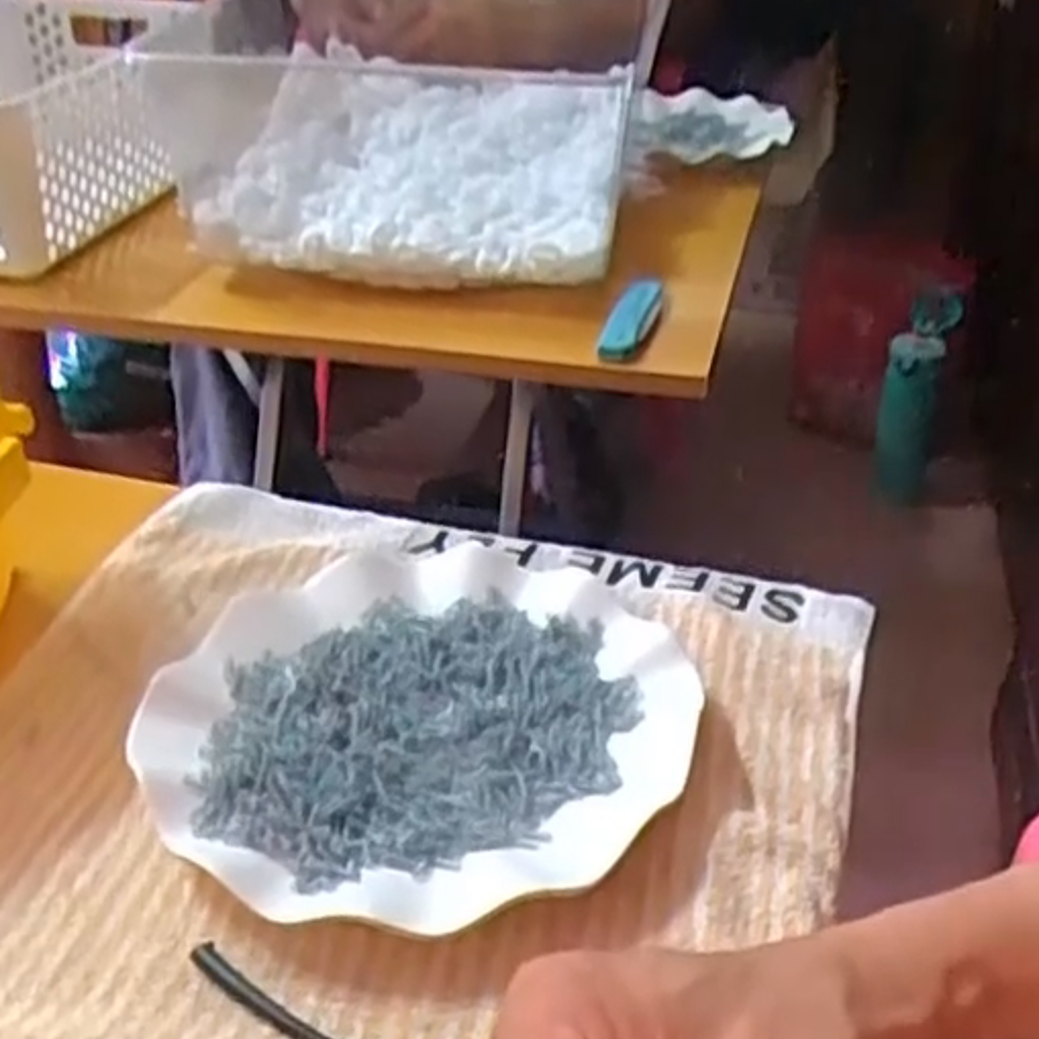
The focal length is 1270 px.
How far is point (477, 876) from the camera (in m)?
0.435
